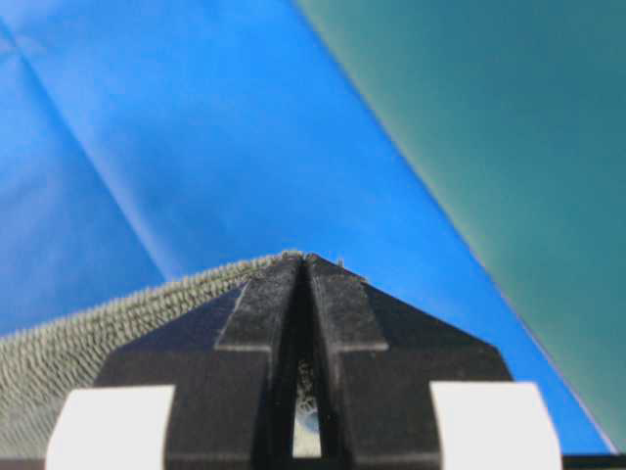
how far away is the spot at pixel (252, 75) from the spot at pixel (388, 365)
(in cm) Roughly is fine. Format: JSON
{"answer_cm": 30}
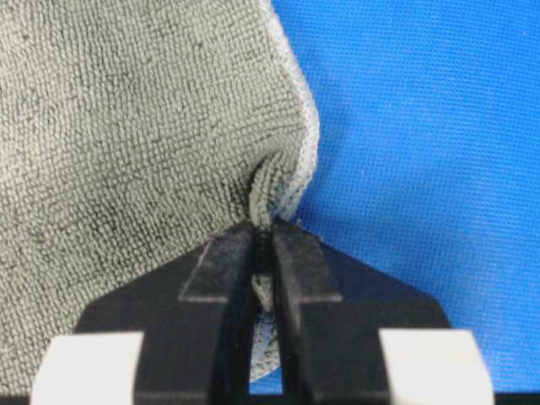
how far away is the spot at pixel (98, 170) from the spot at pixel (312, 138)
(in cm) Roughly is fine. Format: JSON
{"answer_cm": 6}
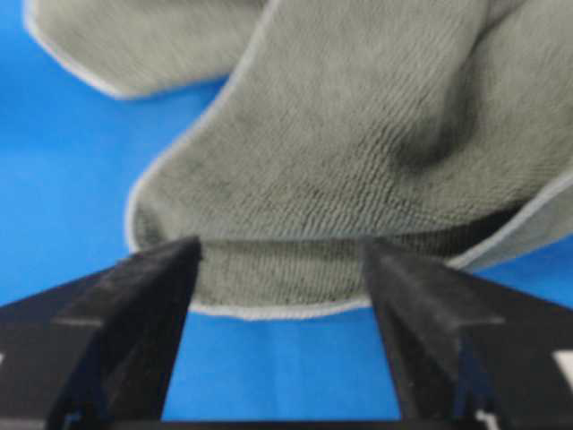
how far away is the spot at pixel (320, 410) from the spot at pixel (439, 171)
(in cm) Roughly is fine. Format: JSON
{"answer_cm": 11}
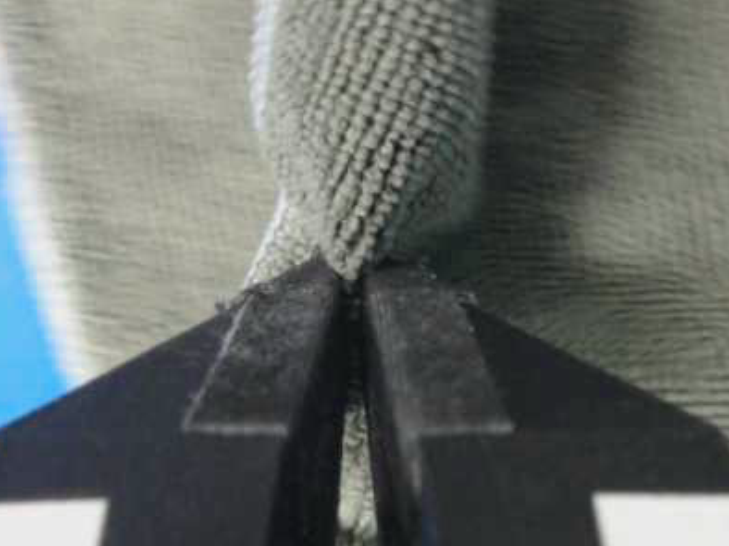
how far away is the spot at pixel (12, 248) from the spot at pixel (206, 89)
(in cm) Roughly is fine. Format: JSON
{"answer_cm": 5}
